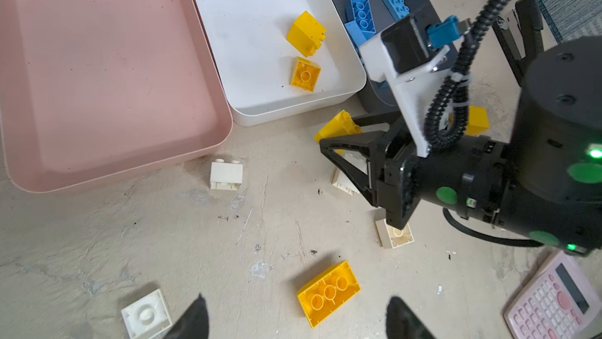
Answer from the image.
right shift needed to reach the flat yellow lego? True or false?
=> true
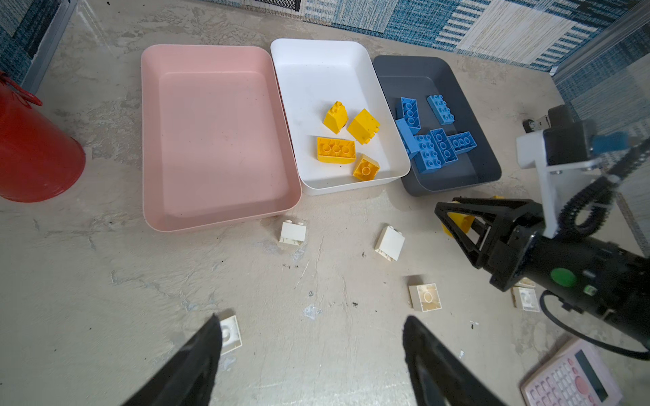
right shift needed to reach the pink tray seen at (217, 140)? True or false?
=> false
